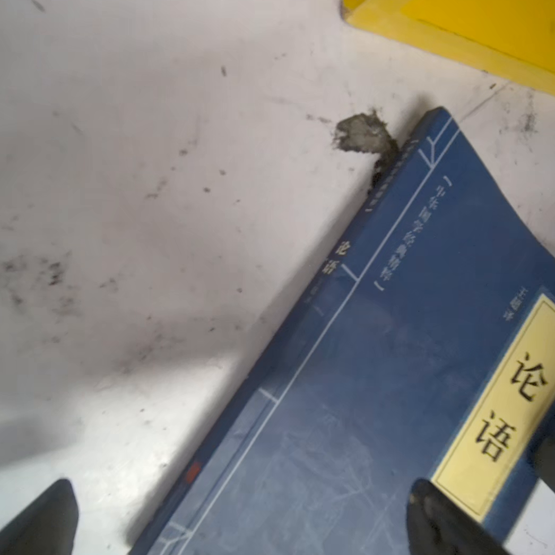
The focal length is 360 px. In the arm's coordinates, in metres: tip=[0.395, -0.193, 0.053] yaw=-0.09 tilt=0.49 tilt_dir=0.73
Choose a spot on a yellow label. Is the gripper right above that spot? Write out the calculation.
Yellow label: at (546, 349)
Going straight down, the gripper lands at: (212, 449)
Offset right in the picture ≈ 0.148 m
Offset up in the picture ≈ 0.022 m
Picture right, in the arm's axes = (cos(yaw), sin(yaw)) = (cos(-0.09), sin(-0.09)) = (0.996, -0.090)
Picture up, in the arm's axes = (-sin(yaw), cos(yaw)) = (0.090, 0.996)
Move = offset right × picture right + offset up × picture up = 0.148 × (0.996, -0.090) + 0.022 × (0.090, 0.996) = (0.149, 0.009) m
Target = tip + move = (0.395, -0.193) + (0.149, 0.009) = (0.544, -0.184) m
Length of the move = √(0.149² + 0.009²) = 0.149 m
Lined up (within 0.02 m)? 0.149 ≥ 0.02, so no
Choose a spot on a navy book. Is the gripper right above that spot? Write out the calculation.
Navy book: at (440, 349)
Going straight down, the gripper lands at: (212, 449)
Offset right in the picture ≈ 0.094 m
Offset up in the picture ≈ 0.026 m
Picture right, in the arm's axes = (cos(yaw), sin(yaw)) = (cos(-0.09), sin(-0.09)) = (0.996, -0.090)
Picture up, in the arm's axes = (-sin(yaw), cos(yaw)) = (0.090, 0.996)
Move = offset right × picture right + offset up × picture up = 0.094 × (0.996, -0.090) + 0.026 × (0.090, 0.996) = (0.096, 0.017) m
Target = tip + move = (0.395, -0.193) + (0.096, 0.017) = (0.491, -0.176) m
Length of the move = √(0.096² + 0.017²) = 0.097 m
Lined up (within 0.02 m)? 0.097 ≥ 0.02, so no
